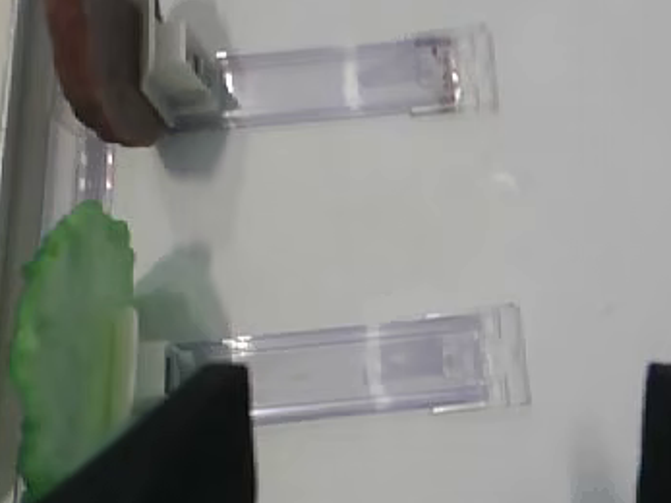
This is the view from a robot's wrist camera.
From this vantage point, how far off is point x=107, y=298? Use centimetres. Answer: Depth: 33.4 cm.
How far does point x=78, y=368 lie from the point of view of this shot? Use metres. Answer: It's roughly 0.305 m from the lens.
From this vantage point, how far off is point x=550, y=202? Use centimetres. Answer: I'd say 37.6 cm.
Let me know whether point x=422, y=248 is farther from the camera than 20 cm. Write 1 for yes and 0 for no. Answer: 1
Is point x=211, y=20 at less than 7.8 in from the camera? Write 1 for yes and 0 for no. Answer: 0
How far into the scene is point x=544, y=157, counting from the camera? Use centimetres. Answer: Maybe 38.3 cm.
